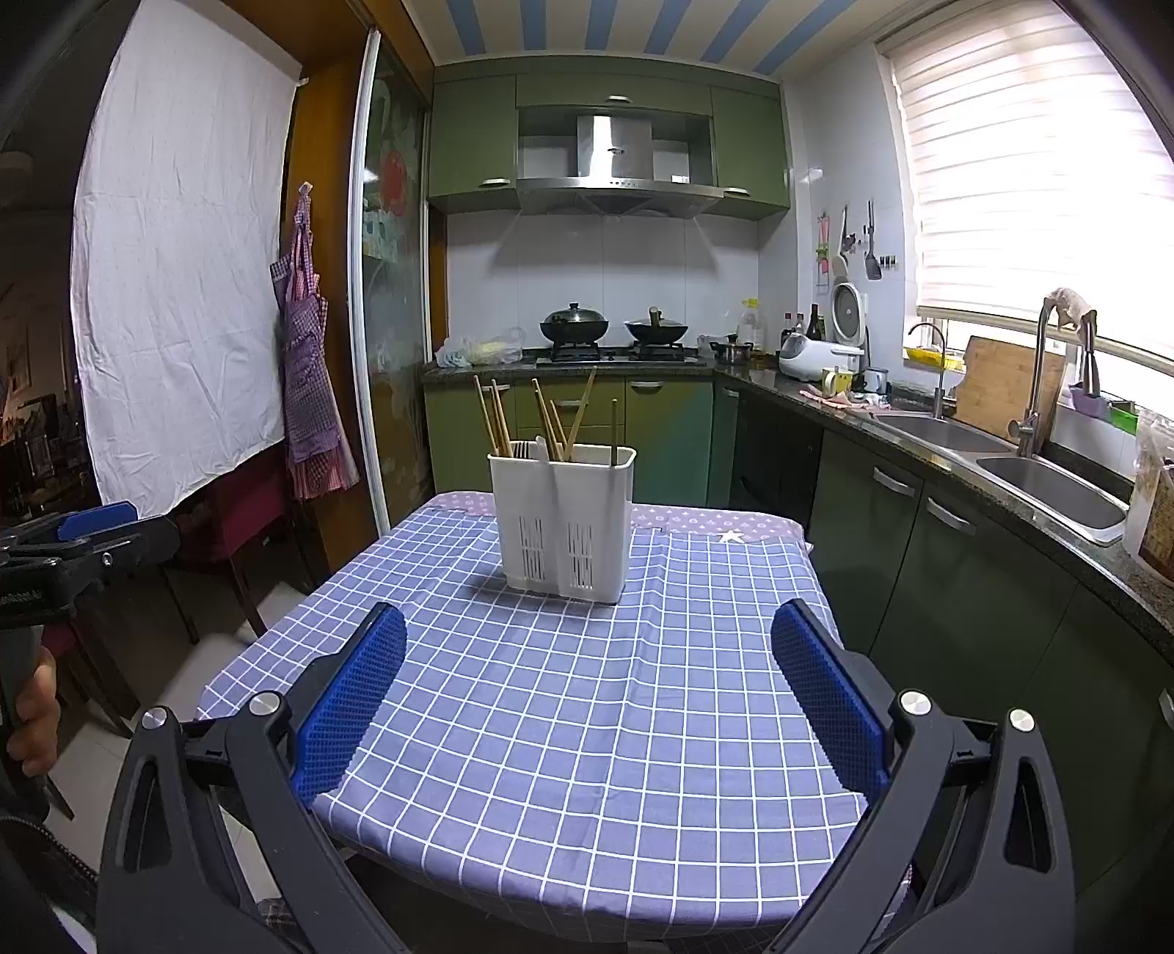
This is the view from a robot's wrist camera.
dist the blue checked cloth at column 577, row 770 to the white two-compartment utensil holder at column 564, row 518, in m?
0.241 metres
